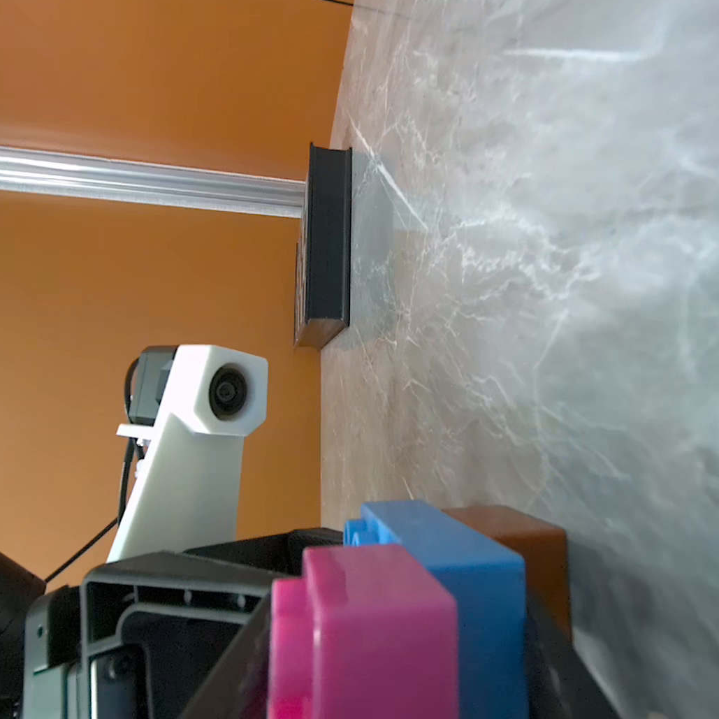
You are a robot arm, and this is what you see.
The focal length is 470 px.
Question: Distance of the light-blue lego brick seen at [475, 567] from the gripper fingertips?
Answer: 2.3 centimetres

